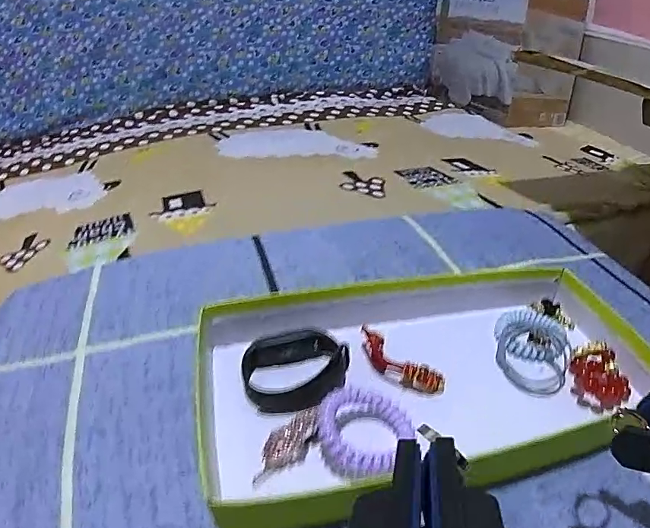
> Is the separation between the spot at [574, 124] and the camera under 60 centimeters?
No.
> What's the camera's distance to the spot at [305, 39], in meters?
I'd say 1.347 meters.
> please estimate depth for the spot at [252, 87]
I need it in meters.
I'd estimate 1.367 meters.
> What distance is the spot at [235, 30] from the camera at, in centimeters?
The camera is 125.7 centimeters from the spot at [235, 30].
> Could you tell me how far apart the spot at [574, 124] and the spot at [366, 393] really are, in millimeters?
Straight line: 1472 millimeters.
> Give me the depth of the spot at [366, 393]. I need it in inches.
About 9.8 inches.
